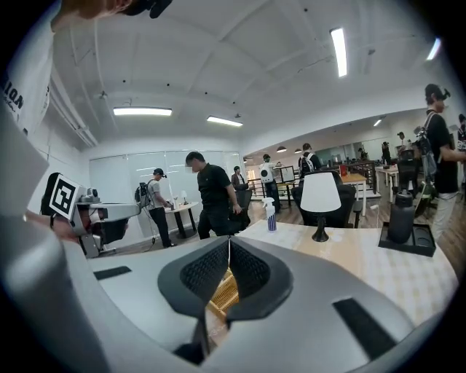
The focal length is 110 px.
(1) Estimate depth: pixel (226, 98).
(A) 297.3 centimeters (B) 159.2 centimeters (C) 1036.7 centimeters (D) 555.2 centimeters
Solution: A
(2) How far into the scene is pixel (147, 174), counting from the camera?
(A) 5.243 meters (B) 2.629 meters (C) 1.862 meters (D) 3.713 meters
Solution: B
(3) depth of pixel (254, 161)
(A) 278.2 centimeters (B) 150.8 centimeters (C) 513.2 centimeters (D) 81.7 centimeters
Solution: C
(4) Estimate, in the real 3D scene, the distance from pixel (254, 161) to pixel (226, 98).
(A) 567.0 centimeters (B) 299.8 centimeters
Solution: B
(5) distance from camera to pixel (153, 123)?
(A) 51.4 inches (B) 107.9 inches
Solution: B
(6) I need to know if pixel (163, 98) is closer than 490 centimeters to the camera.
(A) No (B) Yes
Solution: B
